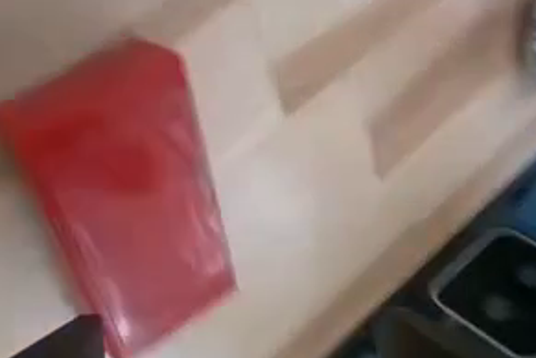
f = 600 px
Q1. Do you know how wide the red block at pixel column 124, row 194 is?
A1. 0.034 m

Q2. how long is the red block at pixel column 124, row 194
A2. 0.063 m

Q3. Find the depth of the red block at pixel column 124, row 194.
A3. 0.116 m

